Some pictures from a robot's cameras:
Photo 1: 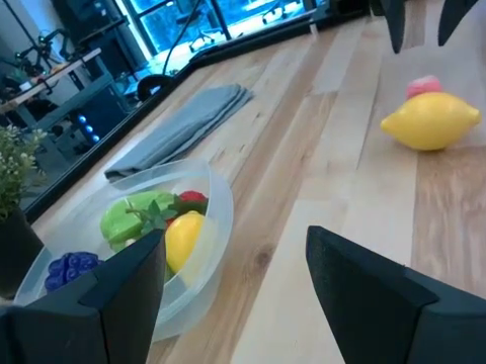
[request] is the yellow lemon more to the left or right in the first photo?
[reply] right
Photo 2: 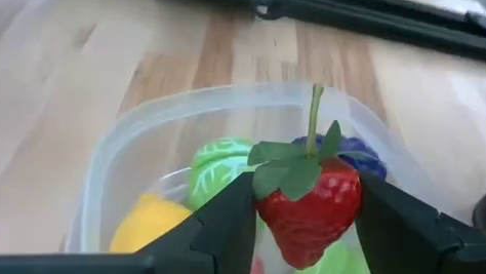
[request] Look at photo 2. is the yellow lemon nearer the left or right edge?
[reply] left
